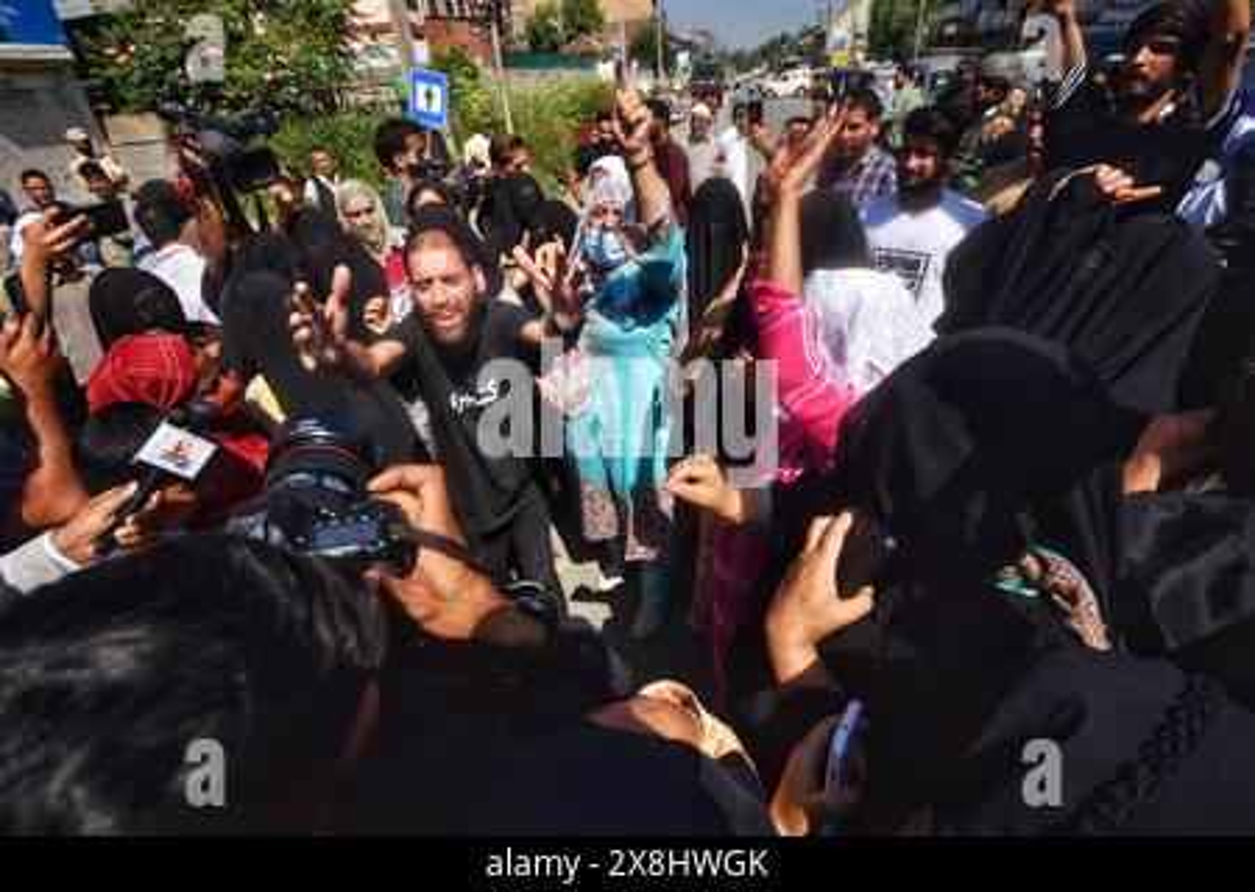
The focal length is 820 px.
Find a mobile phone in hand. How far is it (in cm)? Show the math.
Location: (863, 553)
Edge pixels: (846, 595), (877, 517)
Size in the image = √((877 - 846)² + (595 - 517)²) = 84 px
Real size ≈ 9.0 cm
Distance = focal length × real size / size in the image = 820 × 9.0 / 84 = 87.9 cm
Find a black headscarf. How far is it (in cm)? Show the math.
Location: (966, 525)
Edge pixels: (871, 826), (1027, 335)
Size in the image = √((1027 - 871)² + (826 - 335)²) = 515 px
Real size ≈ 50.6 cm
Distance = focal length × real size / size in the image = 820 × 50.6 / 515 = 80.6 cm
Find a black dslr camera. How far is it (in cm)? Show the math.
Location: (327, 503)
Edge pixels: (269, 464), (414, 561)
Size in the image = √((414 - 269)² + (561 - 464)²) = 174 px
Real size ≈ 17.0 cm
Distance = focal length × real size / size in the image = 820 × 17.0 / 174 = 80.1 cm
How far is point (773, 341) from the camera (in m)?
1.148
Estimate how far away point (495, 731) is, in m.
0.709
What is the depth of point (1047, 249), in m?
1.164
